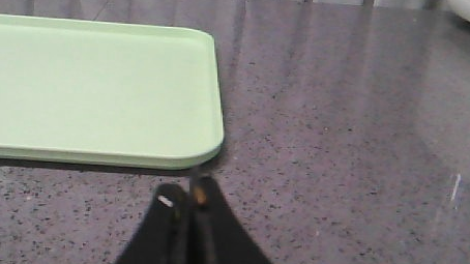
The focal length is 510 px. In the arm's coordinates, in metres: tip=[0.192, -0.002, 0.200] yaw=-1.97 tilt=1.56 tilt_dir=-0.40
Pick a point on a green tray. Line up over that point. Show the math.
Green tray: at (36, 83)
Spot straight below the gripper: below the picture
Error right in the picture ≈ -0.116 m
Error up in the picture ≈ 0.282 m
Picture right, in the arm's axes = (cos(yaw), sin(yaw)) = (cos(-1.97), sin(-1.97)) = (-0.389, -0.921)
Picture up, in the arm's axes = (-sin(yaw), cos(yaw)) = (0.921, -0.389)
Move = error right × picture right + error up × picture up = -0.116 × (-0.389, -0.921) + 0.282 × (0.921, -0.389) = (0.305, -0.003) m
Goal = tip + move = (0.192, -0.002) + (0.305, -0.003) = (0.497, -0.005) m
Distance to move = √(0.305² + (-0.003)²) = 0.305 m
Lined up before moving (within 0.02 m)? 0.305 ≥ 0.02, so no
